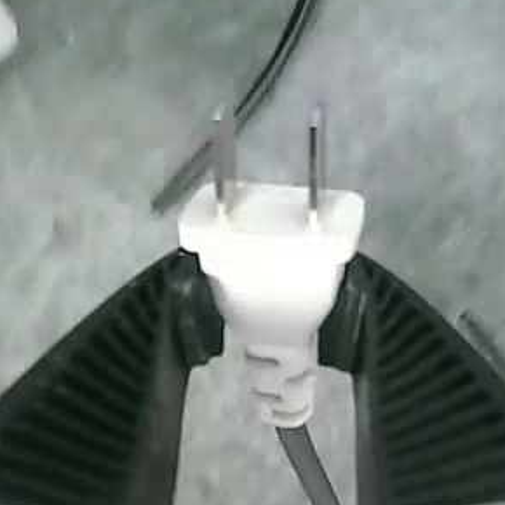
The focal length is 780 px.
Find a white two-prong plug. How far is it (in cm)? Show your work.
Location: (274, 248)
Edge pixels: (180, 235), (340, 279)
Apparent size = √((340 − 180)² + (279 − 235)²) = 166 px
True size ≈ 2.3 cm
Distance from the camera = focal length × true size / apparent size = 780 × 2.3 / 166 = 10.8 cm
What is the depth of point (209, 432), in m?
0.205
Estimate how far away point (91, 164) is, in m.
0.178
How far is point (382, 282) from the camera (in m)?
0.113
